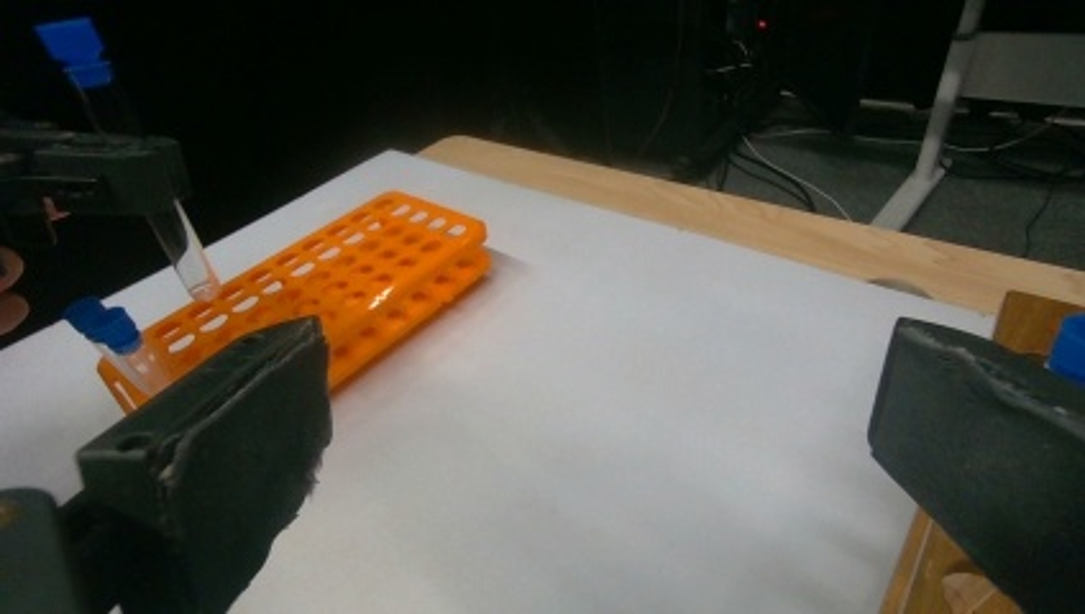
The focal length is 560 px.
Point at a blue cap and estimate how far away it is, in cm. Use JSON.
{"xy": [70, 37], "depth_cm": 19.2}
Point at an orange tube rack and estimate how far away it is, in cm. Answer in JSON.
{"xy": [385, 264], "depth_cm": 38.5}
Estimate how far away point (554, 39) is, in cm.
153.2
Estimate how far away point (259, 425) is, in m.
0.068
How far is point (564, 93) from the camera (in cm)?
161.3
